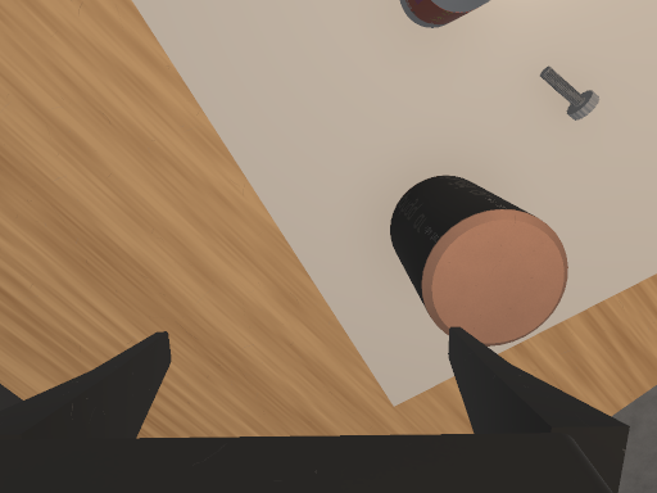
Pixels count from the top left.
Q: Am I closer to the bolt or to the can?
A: can
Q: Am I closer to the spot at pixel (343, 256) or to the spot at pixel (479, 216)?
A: spot at pixel (479, 216)
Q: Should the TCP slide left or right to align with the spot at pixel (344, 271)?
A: right
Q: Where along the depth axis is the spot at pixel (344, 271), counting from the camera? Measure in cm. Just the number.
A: 35
